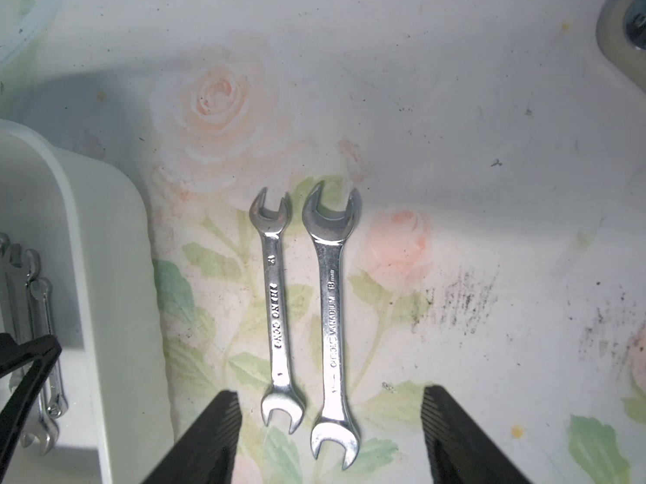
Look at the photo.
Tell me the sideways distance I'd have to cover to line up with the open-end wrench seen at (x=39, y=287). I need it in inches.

Left 8.6 inches.

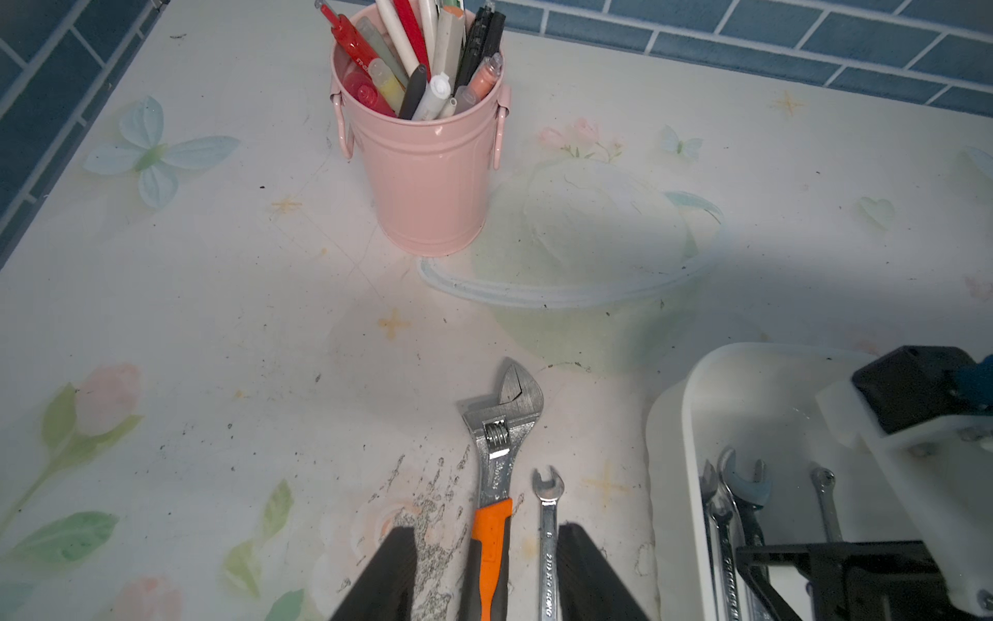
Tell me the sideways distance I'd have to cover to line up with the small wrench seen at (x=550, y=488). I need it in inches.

Right 1.7 inches.

